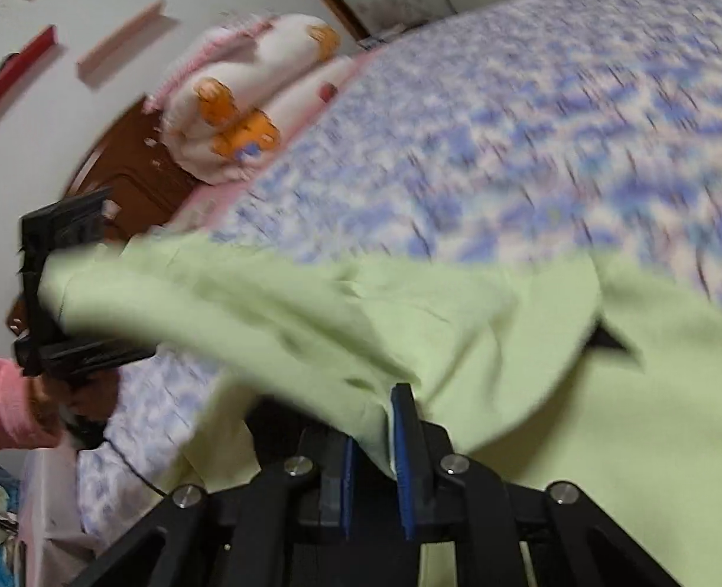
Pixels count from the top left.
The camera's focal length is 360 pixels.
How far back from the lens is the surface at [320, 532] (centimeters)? 6.4 centimeters
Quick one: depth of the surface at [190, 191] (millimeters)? 1305 millimeters
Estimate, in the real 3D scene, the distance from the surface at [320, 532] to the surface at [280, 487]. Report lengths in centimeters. 1.3 centimeters
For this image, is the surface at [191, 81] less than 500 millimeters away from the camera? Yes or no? No
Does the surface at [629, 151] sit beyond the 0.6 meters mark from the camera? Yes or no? No
